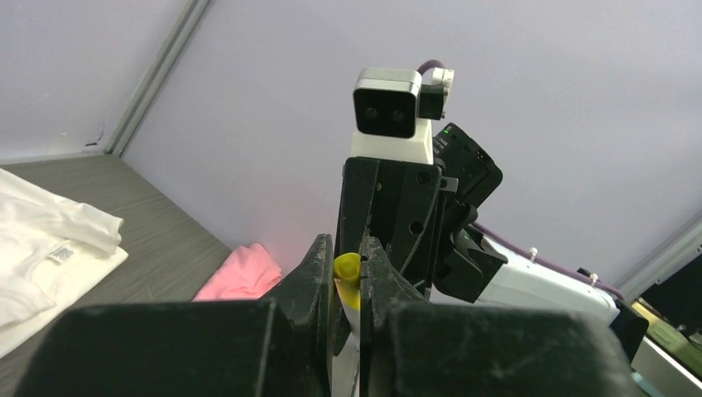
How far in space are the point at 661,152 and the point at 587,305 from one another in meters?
0.47

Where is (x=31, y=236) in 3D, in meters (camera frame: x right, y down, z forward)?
(-0.430, 0.049, 0.477)

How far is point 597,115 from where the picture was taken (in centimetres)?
65.9

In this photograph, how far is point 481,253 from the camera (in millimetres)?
325

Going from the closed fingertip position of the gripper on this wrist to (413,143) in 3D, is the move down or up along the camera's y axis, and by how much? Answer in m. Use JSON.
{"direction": "up", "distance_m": 0.057}

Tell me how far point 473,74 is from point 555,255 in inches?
15.83

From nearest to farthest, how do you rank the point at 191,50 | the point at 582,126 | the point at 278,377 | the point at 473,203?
the point at 278,377
the point at 473,203
the point at 582,126
the point at 191,50

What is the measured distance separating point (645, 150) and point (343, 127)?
0.57 meters

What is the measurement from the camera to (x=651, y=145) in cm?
65.7

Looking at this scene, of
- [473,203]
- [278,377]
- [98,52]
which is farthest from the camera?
[98,52]

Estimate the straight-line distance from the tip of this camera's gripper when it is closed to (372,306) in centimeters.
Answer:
7.3

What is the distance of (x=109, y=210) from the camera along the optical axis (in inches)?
25.16

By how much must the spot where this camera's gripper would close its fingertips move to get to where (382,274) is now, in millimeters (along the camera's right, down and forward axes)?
(11, 3, -49)

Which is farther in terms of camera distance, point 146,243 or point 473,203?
point 146,243

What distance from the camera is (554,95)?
663mm

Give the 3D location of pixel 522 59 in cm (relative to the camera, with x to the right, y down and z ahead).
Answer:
(31.9, -26.3, 65.9)

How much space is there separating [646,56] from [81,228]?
96.9 centimetres

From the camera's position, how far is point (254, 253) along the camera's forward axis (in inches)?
30.08

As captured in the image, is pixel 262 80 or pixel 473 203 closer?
pixel 473 203

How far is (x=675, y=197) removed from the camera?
2.198ft

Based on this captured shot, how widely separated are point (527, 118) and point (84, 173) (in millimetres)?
850

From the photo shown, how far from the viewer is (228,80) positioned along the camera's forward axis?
0.75 meters

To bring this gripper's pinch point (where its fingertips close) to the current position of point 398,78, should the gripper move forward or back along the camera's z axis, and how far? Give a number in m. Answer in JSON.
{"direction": "forward", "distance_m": 0.077}

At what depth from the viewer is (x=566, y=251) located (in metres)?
0.72

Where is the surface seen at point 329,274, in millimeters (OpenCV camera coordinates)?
(-6, 21, 103)

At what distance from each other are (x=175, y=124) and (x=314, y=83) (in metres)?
0.33
